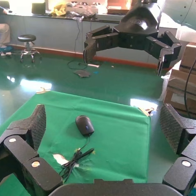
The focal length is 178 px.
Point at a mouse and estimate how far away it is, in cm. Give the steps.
Position in the image: (84, 125)
Edges: (80, 115), (89, 136)
Apparent span = √((89 - 80)² + (136 - 115)²) = 23 px
Physical span ≈ 9.5 cm
Depth = focal length · physical span / apparent span = 178 · 9.5 / 23 = 73.5 cm
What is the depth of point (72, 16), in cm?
332.5
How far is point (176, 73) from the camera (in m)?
1.875
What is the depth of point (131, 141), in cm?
68.9
